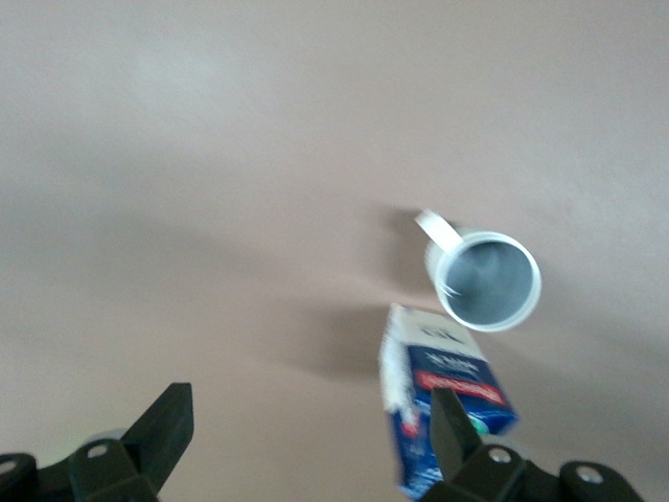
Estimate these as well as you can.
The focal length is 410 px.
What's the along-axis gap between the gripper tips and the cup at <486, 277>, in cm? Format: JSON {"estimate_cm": 27}
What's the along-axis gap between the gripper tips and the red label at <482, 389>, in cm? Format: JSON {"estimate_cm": 12}
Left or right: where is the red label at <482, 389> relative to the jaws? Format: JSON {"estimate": "right"}
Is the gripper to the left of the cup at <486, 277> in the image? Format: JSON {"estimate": true}
